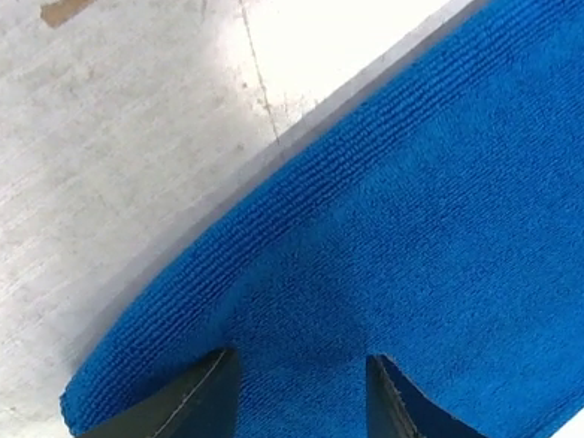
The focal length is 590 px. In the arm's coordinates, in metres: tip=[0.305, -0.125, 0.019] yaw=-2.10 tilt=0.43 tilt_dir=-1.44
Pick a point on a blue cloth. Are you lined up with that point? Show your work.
Blue cloth: pixel (578, 171)
Where the gripper would land: (292, 352)
Offset right in the image ≈ 0.079 m
Offset up in the image ≈ 0.039 m
Image right, in the arm's axes = (cos(yaw), sin(yaw)) = (cos(-2.10), sin(-2.10)) = (-0.505, -0.863)
Image up, in the arm's axes = (-sin(yaw), cos(yaw)) = (0.863, -0.505)
Move = offset right * image right + offset up * image up = 0.079 * (-0.505, -0.863) + 0.039 * (0.863, -0.505) = (-0.006, -0.088) m
Target = tip + move = (0.305, -0.125) + (-0.006, -0.088) = (0.299, -0.213) m
Length of the move = sqrt((-0.006)^2 + (-0.088)^2) = 0.088 m
Lined up (within 0.02 m)? 0.088 >= 0.02, so no
